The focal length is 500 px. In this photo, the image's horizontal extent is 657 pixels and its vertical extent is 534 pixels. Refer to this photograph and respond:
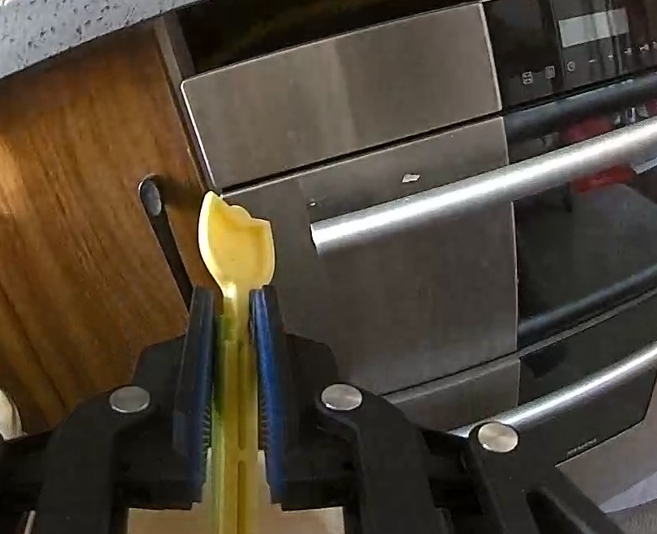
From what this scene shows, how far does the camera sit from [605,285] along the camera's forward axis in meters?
0.398

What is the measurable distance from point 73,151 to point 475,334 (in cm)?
33.1

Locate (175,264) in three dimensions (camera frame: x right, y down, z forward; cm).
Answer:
(-9.6, 0.0, 30.5)

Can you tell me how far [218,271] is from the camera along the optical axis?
121 millimetres

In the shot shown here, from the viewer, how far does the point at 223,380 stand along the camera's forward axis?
10.6 centimetres

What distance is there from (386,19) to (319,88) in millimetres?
61

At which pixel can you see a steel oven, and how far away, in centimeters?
[520,179], 28.6 centimeters

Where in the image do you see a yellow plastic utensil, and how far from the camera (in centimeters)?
(236, 503), 9.8 centimeters

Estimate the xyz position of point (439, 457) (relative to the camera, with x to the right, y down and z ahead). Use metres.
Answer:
(0.019, 0.032, 0.077)

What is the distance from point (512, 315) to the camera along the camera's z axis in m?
0.393

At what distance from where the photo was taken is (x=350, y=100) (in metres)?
0.292

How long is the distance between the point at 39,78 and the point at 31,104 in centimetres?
1.8

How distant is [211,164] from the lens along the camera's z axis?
29.9 cm

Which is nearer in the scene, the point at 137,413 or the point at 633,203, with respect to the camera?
the point at 137,413

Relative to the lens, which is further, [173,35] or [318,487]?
[173,35]

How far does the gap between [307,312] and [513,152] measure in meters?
0.184

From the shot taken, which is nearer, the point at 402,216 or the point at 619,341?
the point at 402,216

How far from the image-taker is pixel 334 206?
1.063 feet

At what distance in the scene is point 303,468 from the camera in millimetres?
74
